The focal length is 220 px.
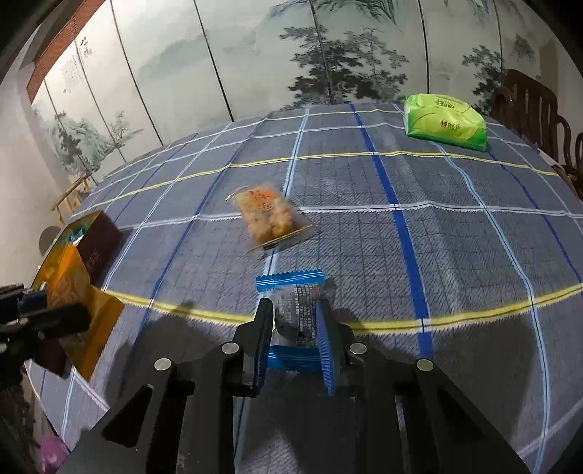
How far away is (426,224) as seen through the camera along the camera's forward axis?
6.40 inches

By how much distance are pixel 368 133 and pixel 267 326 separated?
0.317 m

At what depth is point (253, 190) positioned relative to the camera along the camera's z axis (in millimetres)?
212

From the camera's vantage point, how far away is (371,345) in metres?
0.114

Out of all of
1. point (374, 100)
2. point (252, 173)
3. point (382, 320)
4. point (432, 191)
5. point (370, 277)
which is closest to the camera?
point (382, 320)

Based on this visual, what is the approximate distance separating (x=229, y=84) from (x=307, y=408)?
1156 millimetres

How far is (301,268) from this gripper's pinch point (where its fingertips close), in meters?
0.038

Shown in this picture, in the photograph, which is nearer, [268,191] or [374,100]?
[268,191]

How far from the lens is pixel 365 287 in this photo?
0.140 metres

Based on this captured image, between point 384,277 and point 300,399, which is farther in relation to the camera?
point 384,277

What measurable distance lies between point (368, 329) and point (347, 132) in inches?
11.96

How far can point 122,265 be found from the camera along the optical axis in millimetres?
212

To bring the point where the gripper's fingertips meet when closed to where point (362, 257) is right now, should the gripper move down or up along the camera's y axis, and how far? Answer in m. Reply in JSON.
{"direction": "up", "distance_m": 0.029}

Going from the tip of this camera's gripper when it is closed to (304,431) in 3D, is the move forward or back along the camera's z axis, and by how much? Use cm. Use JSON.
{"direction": "back", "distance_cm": 4.1}

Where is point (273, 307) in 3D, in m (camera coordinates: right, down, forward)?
(-0.010, 0.034, 0.123)

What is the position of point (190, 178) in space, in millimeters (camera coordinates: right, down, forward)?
(-159, -107, 314)

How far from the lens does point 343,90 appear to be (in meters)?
0.789

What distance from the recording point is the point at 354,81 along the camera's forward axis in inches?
29.49

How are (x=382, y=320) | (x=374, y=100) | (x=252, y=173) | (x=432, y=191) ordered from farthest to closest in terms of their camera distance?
1. (x=374, y=100)
2. (x=252, y=173)
3. (x=432, y=191)
4. (x=382, y=320)

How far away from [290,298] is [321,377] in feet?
0.161

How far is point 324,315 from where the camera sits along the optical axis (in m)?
0.104

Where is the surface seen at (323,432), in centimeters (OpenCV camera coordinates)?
(1.6, 9.6, 8.6)

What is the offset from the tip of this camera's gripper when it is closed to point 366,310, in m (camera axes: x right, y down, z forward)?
(0.044, 0.003, 0.000)

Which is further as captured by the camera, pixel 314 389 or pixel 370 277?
pixel 370 277

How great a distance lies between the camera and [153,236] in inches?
9.19

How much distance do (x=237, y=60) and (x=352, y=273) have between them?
106.7cm

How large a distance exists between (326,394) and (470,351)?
9.0cm
